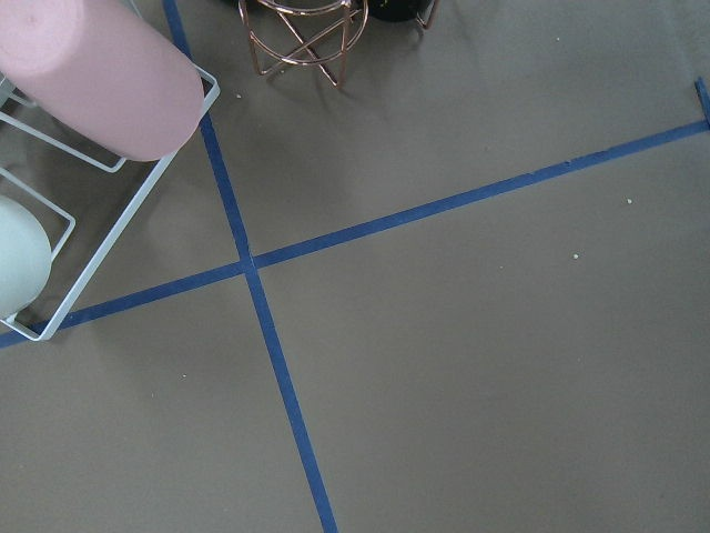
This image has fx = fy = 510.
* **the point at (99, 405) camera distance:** 36.7 centimetres
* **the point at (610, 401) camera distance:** 39.6 centimetres
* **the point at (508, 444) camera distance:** 38.7 centimetres
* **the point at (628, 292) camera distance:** 40.4 centimetres
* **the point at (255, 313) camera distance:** 38.2 centimetres
